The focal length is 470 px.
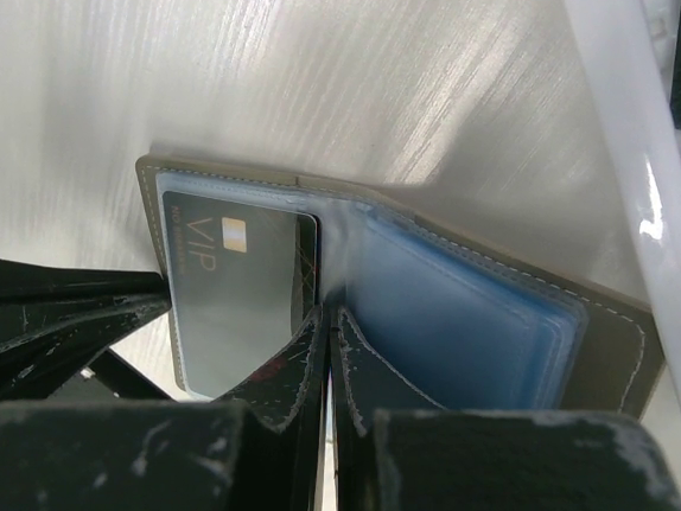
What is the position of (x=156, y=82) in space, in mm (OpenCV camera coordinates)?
(-58, -55, 146)

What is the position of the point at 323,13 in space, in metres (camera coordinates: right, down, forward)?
(-0.004, -0.061, 0.116)

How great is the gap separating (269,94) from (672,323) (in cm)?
11.6

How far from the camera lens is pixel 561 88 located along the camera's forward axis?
0.101m

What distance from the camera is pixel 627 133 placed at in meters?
0.096

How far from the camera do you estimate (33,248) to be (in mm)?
210

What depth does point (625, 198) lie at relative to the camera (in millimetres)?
102

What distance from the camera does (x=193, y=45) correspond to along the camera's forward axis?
135mm

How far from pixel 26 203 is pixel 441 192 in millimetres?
180

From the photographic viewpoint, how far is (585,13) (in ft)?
0.306

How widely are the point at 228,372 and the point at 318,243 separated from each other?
0.224 feet

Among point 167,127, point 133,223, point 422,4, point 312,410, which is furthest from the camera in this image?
point 133,223

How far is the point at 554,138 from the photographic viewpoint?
0.106 m

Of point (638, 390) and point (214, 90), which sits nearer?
point (638, 390)

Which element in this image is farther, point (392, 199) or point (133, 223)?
point (133, 223)

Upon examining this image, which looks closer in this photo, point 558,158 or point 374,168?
point 558,158

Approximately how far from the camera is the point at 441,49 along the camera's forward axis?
10.8 cm

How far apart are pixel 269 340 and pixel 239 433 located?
0.125 metres

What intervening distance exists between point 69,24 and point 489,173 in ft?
0.468

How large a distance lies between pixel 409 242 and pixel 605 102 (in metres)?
0.051

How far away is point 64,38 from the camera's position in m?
0.154

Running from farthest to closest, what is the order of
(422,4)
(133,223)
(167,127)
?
(133,223)
(167,127)
(422,4)

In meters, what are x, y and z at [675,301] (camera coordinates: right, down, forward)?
(0.074, 0.010, 0.101)
